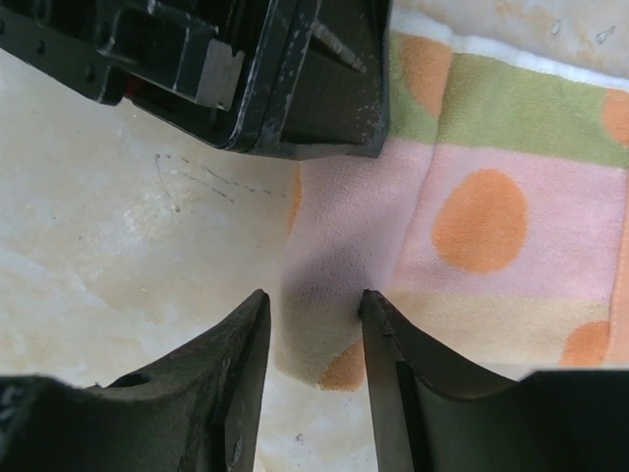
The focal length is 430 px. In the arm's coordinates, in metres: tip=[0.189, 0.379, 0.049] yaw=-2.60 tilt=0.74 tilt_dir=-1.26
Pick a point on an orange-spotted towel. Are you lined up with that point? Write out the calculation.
Orange-spotted towel: pixel (492, 223)
Spot straight below the gripper: (313, 289)
Gap right in the picture: about 0.078 m
Gap up in the picture: about 0.023 m
Picture right, in the arm's axes = (cos(yaw), sin(yaw)) = (cos(-2.60), sin(-2.60)) = (-0.857, -0.516)
Picture up, in the arm's axes = (-sin(yaw), cos(yaw)) = (0.516, -0.857)
Move = gap right * picture right + gap up * picture up = 0.078 * (-0.857, -0.516) + 0.023 * (0.516, -0.857) = (-0.055, -0.060) m
Goal = tip + move = (0.189, 0.379) + (-0.055, -0.060) = (0.134, 0.319) m
Distance to move = sqrt((-0.055)^2 + (-0.060)^2) = 0.081 m
Lined up (within 0.02 m)? 0.081 >= 0.02, so no
